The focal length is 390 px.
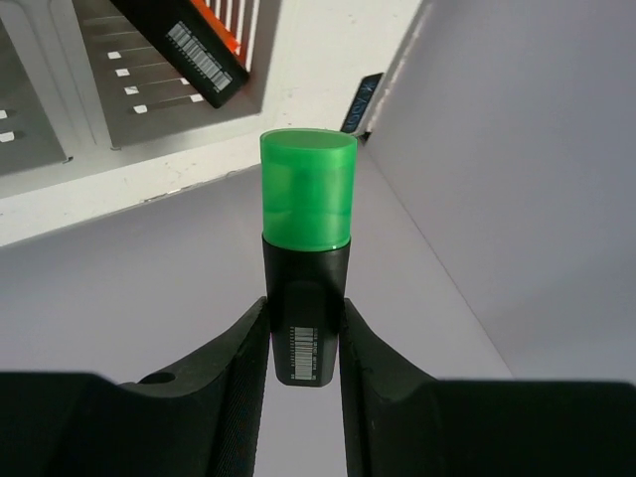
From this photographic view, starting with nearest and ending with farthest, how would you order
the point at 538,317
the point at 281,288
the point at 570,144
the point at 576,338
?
1. the point at 281,288
2. the point at 570,144
3. the point at 576,338
4. the point at 538,317

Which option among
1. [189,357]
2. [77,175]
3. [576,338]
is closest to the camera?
[189,357]

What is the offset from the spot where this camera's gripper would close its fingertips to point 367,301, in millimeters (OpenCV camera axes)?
(72, 60, 375)

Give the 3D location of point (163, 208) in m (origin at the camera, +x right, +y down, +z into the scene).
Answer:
(-0.196, -0.046, 0.491)

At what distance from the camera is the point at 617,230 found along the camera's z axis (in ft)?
1.125

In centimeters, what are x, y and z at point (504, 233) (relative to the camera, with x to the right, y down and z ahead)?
(21.7, -1.3, 45.2)

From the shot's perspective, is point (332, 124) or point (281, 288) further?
point (332, 124)

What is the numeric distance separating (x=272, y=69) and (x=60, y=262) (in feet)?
1.281

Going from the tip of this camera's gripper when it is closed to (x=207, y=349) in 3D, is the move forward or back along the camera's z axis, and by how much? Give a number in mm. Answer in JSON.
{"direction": "back", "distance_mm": 64}

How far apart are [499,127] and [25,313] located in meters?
0.547

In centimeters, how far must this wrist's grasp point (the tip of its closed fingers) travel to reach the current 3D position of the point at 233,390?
7.4

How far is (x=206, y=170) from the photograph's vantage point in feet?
1.523

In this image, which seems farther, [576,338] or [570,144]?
[576,338]

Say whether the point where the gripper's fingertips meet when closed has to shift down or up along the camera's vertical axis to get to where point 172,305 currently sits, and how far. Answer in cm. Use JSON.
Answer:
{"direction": "down", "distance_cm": 5.6}

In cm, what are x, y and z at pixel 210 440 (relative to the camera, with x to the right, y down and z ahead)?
(-1.7, 3.2, 6.2)

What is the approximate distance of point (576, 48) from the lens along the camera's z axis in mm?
319

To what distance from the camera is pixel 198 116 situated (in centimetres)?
19.4

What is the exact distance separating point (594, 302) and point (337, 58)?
0.360m

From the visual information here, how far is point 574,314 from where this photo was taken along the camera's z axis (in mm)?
410

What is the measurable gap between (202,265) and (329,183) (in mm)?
408

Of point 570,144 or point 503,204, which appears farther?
point 503,204

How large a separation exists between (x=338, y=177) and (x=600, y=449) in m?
0.088

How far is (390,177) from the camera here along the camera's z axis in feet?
1.960

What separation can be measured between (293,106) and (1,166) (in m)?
0.322

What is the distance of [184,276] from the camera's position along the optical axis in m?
0.475

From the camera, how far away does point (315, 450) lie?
1.449 feet

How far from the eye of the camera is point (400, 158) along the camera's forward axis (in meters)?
0.560
